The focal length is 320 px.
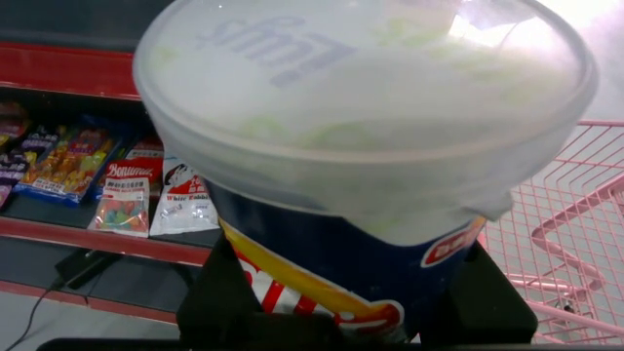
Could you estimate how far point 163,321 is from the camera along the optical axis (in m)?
0.962

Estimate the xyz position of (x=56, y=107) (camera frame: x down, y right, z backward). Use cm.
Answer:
(-17.2, -62.3, -79.7)

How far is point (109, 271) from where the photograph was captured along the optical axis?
99.5cm

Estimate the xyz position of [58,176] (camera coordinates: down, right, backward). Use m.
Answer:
(0.001, -0.528, -0.681)

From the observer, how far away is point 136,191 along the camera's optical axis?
0.647 m

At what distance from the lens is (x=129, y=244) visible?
638 mm

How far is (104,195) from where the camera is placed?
0.654m

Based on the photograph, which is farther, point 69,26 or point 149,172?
point 149,172

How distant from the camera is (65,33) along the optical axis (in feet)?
0.946

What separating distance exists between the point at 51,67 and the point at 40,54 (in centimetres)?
1.3

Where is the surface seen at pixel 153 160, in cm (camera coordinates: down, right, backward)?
(-3.4, -32.7, -68.4)

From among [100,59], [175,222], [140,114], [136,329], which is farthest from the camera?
[136,329]

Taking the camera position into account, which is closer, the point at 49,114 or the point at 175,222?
the point at 175,222

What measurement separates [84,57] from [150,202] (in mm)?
418

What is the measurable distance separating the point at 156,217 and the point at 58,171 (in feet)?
0.865

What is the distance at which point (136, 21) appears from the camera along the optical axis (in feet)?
0.996

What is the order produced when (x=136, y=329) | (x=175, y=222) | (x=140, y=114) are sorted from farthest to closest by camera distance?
(x=136, y=329) → (x=140, y=114) → (x=175, y=222)

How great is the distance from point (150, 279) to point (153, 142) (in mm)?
472

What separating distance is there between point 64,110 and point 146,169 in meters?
0.334

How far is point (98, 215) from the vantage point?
0.643 metres

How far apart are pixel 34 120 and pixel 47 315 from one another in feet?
1.975

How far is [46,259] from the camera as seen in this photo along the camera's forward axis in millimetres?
984
